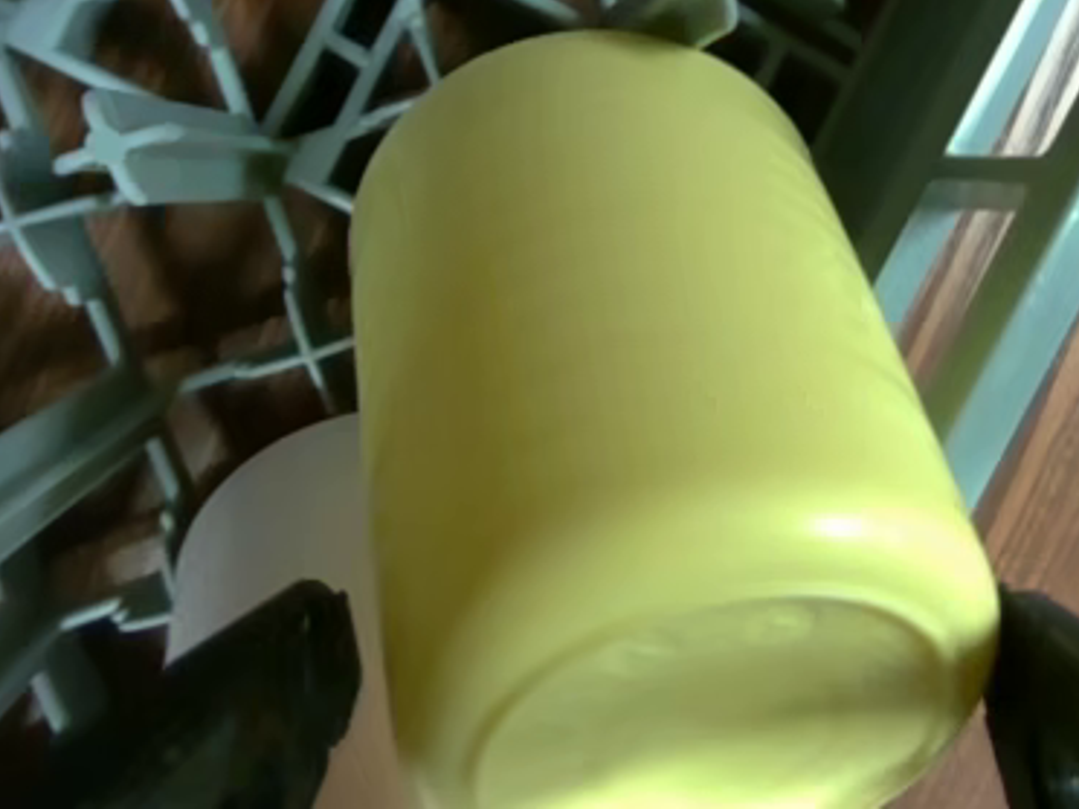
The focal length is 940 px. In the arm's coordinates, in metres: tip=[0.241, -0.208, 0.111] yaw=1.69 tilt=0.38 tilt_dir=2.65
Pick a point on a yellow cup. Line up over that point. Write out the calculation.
Yellow cup: at (691, 604)
Where the gripper would land: (664, 630)
Gap right in the image ≈ -0.002 m
Gap up in the image ≈ 0.011 m
Image right, in the arm's axes = (cos(yaw), sin(yaw)) = (cos(1.69), sin(1.69)) = (-0.119, 0.993)
Image up, in the arm's axes = (-sin(yaw), cos(yaw)) = (-0.993, -0.119)
Move = gap right × image right + gap up × image up = -0.002 × (-0.119, 0.993) + 0.011 × (-0.993, -0.119) = (-0.011, -0.003) m
Target = tip + move = (0.241, -0.208) + (-0.011, -0.003) = (0.230, -0.211) m
Distance to move = √((-0.011)² + (-0.003)²) = 0.011 m
Lined up before moving (within 0.02 m)? 0.011 < 0.02, so yes
